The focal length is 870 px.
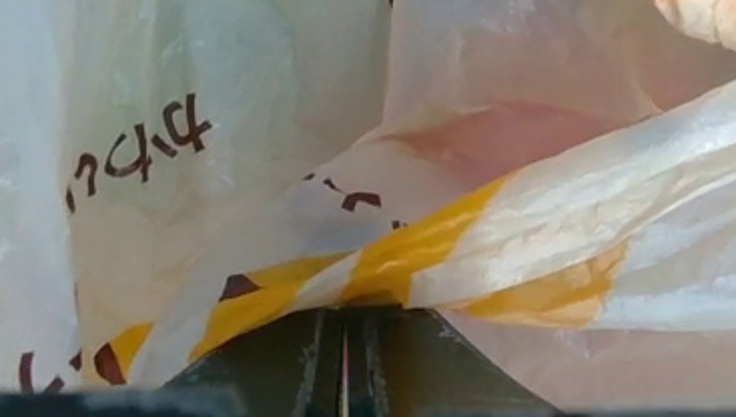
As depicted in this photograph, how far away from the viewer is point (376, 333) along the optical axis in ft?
0.314

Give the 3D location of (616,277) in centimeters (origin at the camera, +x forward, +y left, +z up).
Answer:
(11.0, -3.1, -0.9)

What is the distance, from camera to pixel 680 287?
0.375 ft

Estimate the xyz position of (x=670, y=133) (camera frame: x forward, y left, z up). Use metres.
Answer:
(0.107, -0.037, 0.009)

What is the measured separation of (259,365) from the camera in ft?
0.285

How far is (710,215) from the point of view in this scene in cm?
11.2

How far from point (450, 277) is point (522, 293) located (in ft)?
0.038

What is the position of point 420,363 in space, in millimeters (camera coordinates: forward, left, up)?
(88, -5, -15)

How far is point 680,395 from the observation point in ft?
0.480

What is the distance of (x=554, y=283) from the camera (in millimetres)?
109

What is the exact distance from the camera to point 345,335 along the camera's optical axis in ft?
0.320

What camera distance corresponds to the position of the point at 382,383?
8.2cm

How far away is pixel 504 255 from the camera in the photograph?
0.337 feet

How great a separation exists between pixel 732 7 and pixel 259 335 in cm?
7.2
